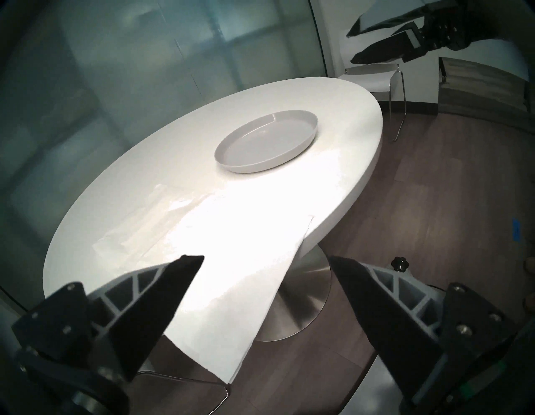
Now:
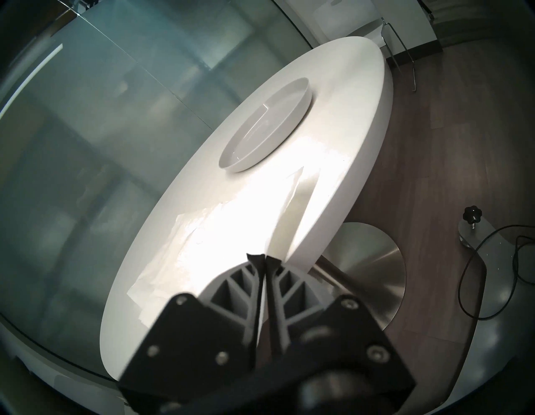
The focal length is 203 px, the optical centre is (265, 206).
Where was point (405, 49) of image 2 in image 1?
[404, 99]
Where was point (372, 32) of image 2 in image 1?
[382, 74]
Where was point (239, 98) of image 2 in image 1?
[241, 83]
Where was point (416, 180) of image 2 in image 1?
[363, 218]
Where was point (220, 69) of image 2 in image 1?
[234, 45]
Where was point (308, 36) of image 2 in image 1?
[326, 50]
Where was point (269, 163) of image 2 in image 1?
[263, 178]
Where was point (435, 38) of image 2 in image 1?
[436, 101]
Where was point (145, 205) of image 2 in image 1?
[110, 150]
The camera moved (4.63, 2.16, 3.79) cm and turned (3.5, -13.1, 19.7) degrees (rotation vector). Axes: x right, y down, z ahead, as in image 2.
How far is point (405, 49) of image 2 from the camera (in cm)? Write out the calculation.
In image 1: (404, 99)
Lens distortion: too large to triangulate
Estimated depth ≈ 130.7 cm
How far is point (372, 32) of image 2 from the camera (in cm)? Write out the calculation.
In image 1: (382, 74)
Lens distortion: too large to triangulate
Estimated depth ≈ 118.9 cm
